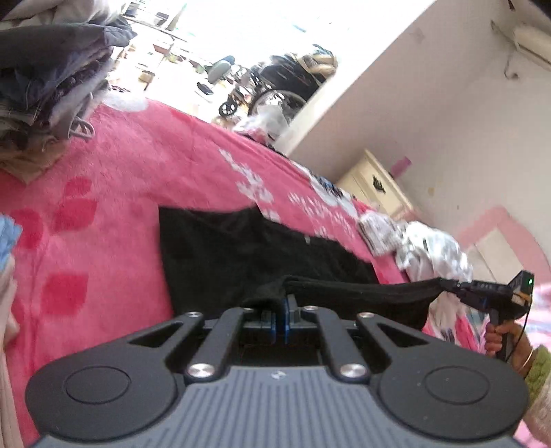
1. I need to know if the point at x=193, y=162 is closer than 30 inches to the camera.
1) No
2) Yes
2
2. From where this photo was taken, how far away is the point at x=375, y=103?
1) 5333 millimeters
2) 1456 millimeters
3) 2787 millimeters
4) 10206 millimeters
2
